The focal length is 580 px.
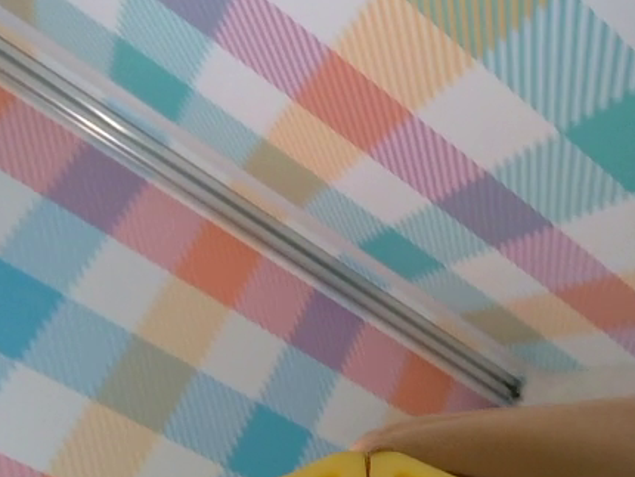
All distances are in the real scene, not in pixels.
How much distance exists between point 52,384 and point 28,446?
6.7cm

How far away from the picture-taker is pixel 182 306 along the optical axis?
73.6 cm

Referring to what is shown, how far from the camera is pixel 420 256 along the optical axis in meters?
0.701

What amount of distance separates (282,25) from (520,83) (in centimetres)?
19.9

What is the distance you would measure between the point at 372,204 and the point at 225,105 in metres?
0.191

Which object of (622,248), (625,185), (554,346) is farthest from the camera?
(554,346)

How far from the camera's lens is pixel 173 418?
694 mm

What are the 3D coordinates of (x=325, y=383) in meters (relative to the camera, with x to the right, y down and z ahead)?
(0.012, 0.198, 0.786)

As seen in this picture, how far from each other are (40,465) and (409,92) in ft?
1.778

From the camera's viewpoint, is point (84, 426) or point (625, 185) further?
point (84, 426)

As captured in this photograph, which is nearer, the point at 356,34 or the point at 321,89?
the point at 356,34

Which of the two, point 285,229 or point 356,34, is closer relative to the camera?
point 356,34

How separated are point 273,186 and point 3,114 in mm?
328

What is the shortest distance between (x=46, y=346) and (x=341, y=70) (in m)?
0.449

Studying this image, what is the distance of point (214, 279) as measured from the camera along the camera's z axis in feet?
2.501

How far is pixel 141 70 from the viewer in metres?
0.636

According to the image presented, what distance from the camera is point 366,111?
1.737 ft

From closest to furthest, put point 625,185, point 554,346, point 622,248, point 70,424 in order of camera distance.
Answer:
point 625,185 < point 622,248 < point 70,424 < point 554,346

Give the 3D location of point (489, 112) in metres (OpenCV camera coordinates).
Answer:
(0.139, -0.101, 0.463)

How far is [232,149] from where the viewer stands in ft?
2.262

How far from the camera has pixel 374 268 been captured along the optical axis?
30.76 inches

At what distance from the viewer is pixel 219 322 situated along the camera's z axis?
749 mm

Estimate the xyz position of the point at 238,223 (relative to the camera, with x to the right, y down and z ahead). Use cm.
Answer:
(-10.4, -1.9, 78.3)
